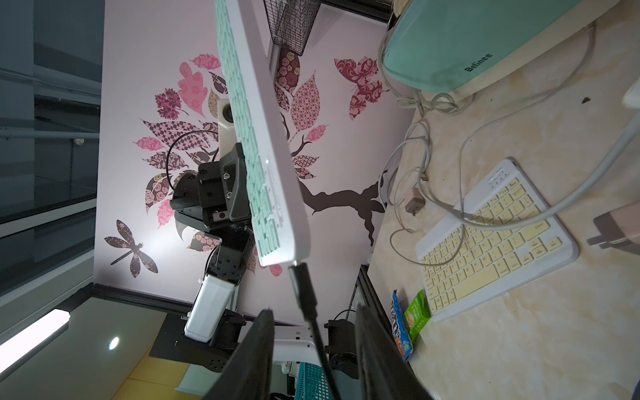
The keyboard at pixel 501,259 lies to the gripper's right.
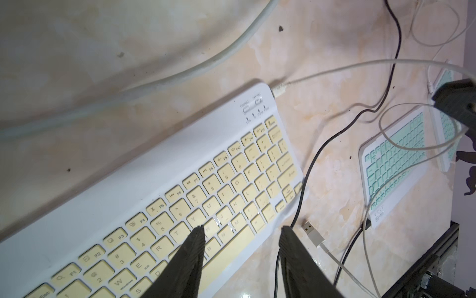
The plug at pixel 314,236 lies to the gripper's right.
